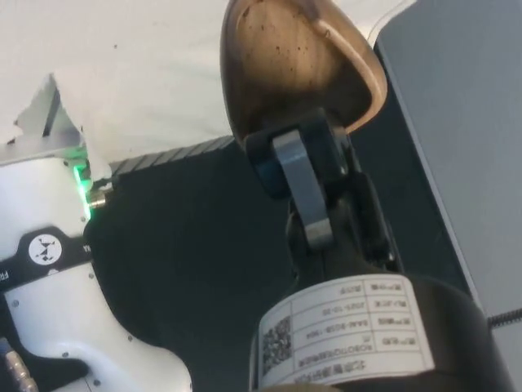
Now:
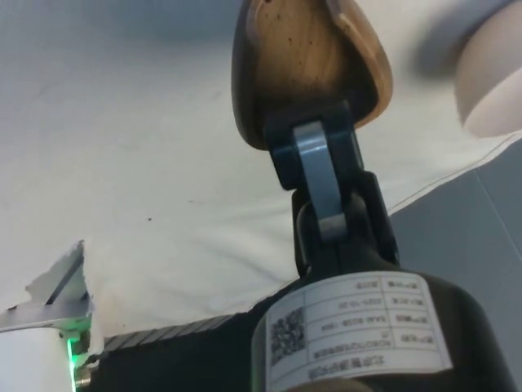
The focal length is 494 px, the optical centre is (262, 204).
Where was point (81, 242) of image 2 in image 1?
[52, 74]
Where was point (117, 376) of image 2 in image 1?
[136, 195]
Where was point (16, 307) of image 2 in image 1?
[14, 140]
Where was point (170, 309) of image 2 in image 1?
[170, 132]
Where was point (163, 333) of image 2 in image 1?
[173, 155]
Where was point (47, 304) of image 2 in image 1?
[44, 135]
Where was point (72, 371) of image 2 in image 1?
[83, 195]
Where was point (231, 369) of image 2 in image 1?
[242, 183]
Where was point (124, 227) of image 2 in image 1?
[90, 56]
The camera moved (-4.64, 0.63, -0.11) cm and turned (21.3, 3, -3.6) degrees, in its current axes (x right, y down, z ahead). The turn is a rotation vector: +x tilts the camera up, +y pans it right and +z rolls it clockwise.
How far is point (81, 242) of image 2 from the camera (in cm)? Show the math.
Match in image 1: (52, 74)
Lens distortion: small
Without the rotation = (52, 74) rotated by (-21.3, -3, 3.6) degrees = (31, 246)
Disparity in x = 31 - 81 = -50 px
Pixels from centre = 31 - 262 = -231 px
Depth = (focal length * move right - pixels from centre * move ahead) / disparity = (494 * (-4.64) - (-231) * (-0.11)) / (-50) = (-2292.16 - 25.41) / (-50) = -2317.57 / (-50) = 46.4 cm
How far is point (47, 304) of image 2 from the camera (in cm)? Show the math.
Match in image 1: (44, 135)
Lens distortion: small
Without the rotation = (44, 135) rotated by (-21.3, -3, 3.6) degrees = (8, 307)
Disparity in x = 8 - 47 = -39 px
Pixels from centre = 8 - 262 = -254 px
Depth = (focal length * move right - pixels from centre * move ahead) / disparity = (494 * (-4.64) - (-254) * (-0.11)) / (-39) = (-2292.16 - 27.94) / (-39) = -2320.1 / (-39) = 59.5 cm
